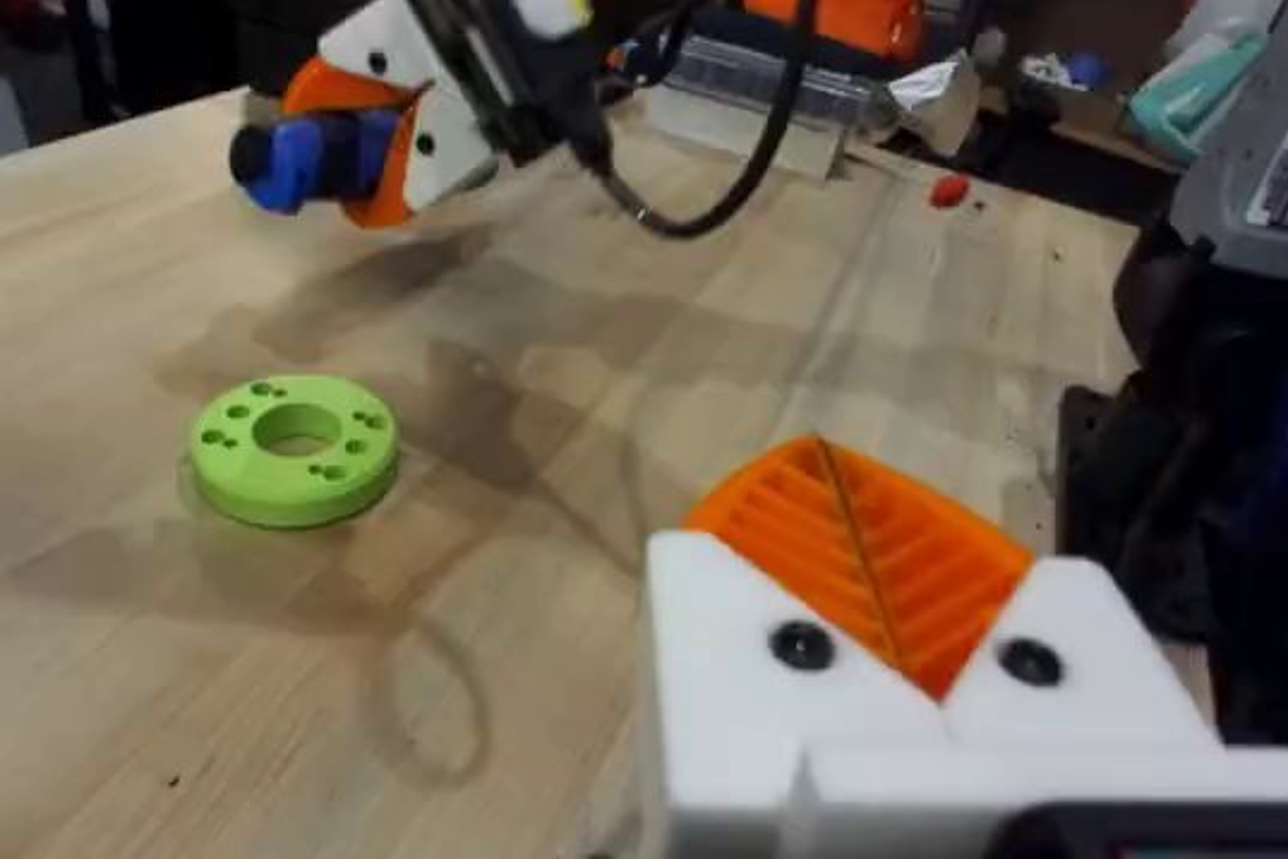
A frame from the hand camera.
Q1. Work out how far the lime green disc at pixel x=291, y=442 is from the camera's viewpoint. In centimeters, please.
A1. About 40.9 cm.

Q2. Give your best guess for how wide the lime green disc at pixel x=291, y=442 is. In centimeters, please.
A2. About 8.5 cm.

